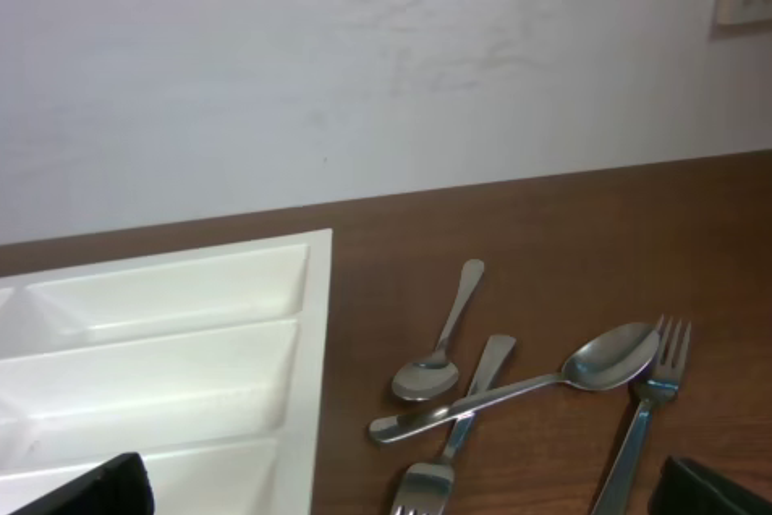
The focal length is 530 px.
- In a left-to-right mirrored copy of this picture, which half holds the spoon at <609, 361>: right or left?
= left
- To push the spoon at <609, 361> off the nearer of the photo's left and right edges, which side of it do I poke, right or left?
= left
